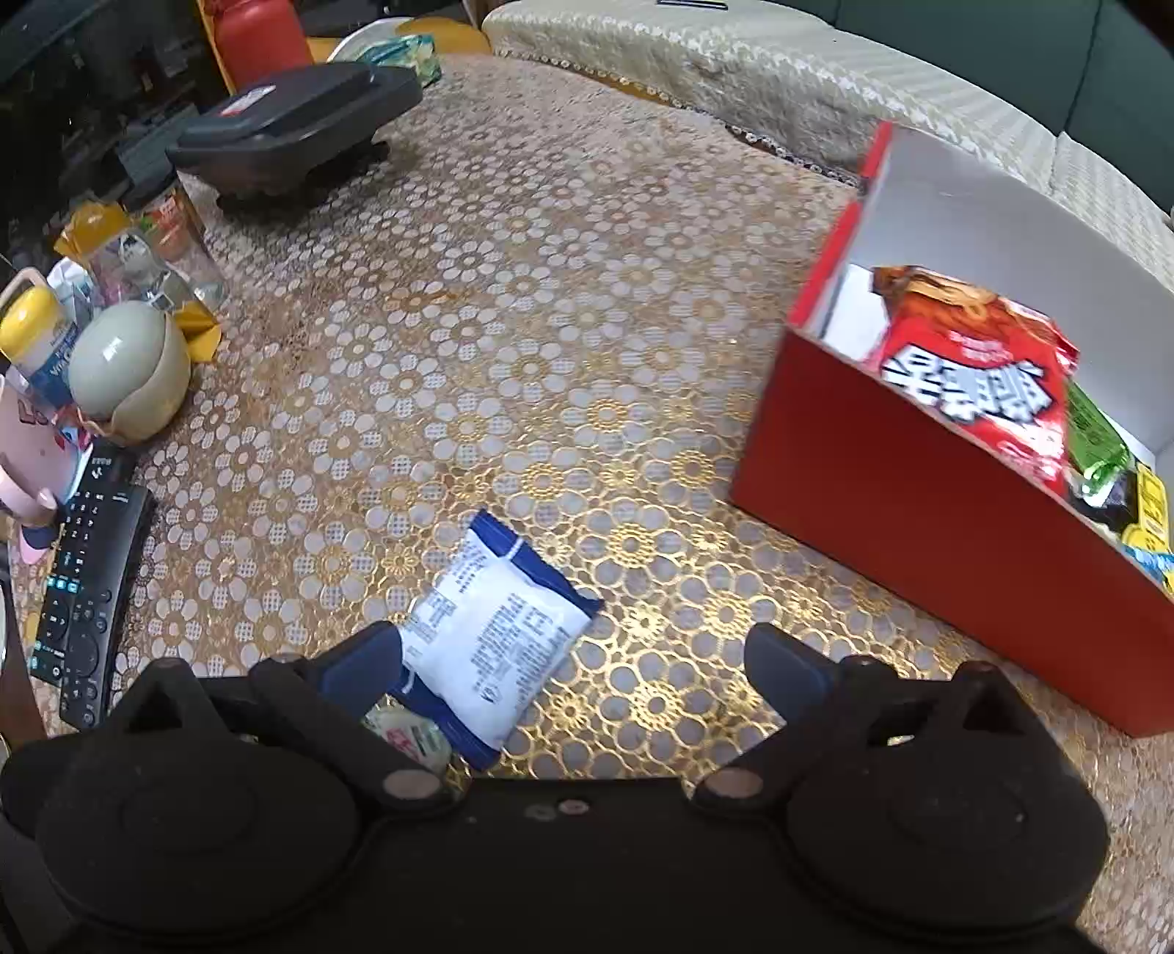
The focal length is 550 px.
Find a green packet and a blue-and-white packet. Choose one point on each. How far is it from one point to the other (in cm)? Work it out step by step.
Green packet: pixel (412, 734), depth ≈ 18.1 cm
Blue-and-white packet: pixel (492, 646), depth ≈ 19.5 cm
Gap in the image plane ≈ 4.3 cm
Depth gap = 19.5 − 18.1 = 1.4 cm
Straight-line distance = √(gap in the image plane² + depth gap²) = √(4.3² + 1.4²) = 4.5 cm
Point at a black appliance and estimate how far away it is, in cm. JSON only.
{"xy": [294, 125], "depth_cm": 29.6}
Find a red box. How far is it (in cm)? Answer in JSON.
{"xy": [918, 529], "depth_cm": 15.7}
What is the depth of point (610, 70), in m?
0.874
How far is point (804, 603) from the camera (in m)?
0.207
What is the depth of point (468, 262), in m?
0.318
